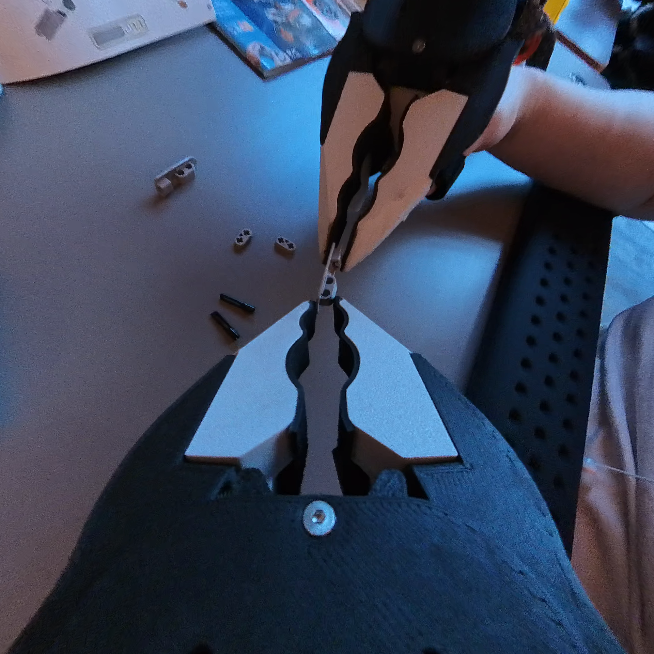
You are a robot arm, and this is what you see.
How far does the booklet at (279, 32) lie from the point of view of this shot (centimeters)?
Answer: Its depth is about 27.2 centimeters.
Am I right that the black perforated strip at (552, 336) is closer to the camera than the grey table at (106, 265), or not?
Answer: no
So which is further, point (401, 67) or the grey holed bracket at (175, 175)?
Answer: Probably the grey holed bracket at (175, 175).
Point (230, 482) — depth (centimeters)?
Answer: It's about 6.1 centimeters away.
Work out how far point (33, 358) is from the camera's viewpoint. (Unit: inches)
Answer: It's about 5.7 inches away.
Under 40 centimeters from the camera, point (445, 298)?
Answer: yes
